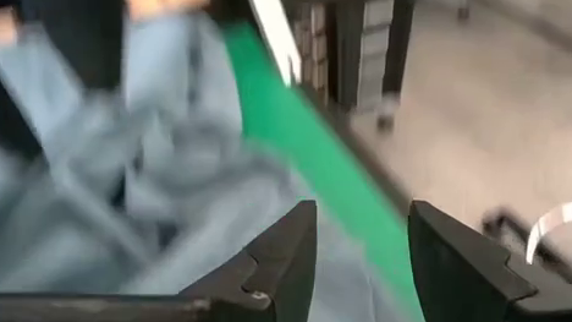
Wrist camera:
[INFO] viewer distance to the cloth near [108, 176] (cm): 23.5
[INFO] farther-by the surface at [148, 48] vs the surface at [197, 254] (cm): 5.6
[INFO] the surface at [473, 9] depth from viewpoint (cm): 199.2
